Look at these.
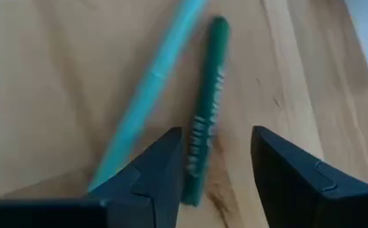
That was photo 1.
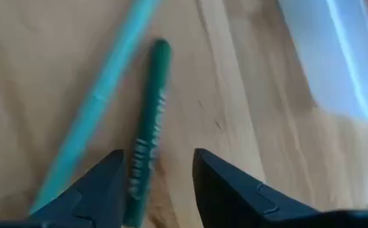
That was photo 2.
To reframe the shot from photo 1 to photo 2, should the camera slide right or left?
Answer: Right.
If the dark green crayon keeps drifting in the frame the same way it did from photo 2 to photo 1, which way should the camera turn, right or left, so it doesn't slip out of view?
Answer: Right.
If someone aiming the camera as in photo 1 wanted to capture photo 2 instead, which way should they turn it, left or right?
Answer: Right.
